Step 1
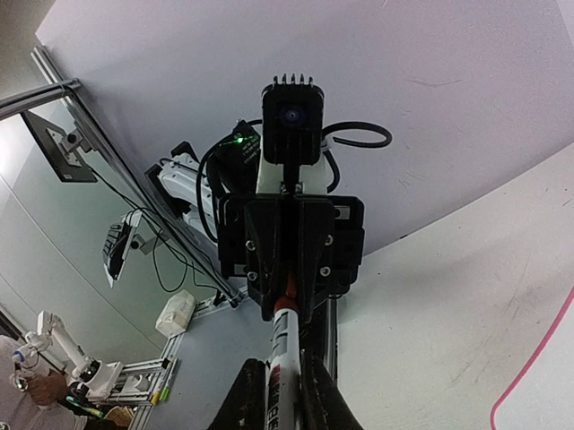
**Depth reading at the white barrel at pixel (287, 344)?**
100 millimetres

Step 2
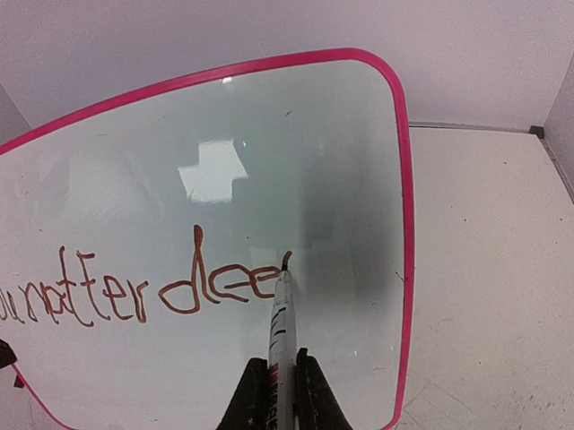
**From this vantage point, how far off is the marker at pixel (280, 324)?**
115 millimetres

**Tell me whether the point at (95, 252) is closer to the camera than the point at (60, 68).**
yes

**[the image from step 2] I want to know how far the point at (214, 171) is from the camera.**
143 millimetres

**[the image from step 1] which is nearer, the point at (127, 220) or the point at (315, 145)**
the point at (315, 145)

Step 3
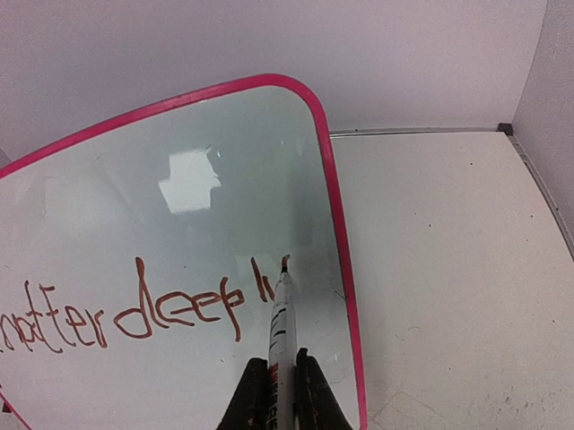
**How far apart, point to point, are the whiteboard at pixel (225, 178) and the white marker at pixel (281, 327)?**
73 millimetres

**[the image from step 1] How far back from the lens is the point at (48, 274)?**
1501 millimetres

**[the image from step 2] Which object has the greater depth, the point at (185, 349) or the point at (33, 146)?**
the point at (185, 349)

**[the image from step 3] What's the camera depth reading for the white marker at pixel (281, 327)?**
112 millimetres

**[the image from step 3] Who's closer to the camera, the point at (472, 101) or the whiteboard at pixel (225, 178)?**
the whiteboard at pixel (225, 178)

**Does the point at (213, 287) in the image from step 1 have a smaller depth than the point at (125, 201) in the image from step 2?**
no

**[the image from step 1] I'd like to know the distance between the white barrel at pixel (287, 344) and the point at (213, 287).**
782 millimetres

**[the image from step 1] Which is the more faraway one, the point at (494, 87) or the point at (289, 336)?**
the point at (494, 87)

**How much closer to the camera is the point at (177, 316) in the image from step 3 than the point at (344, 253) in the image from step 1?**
52 millimetres

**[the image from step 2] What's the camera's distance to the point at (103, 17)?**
377 millimetres

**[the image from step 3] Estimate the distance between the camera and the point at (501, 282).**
287 millimetres

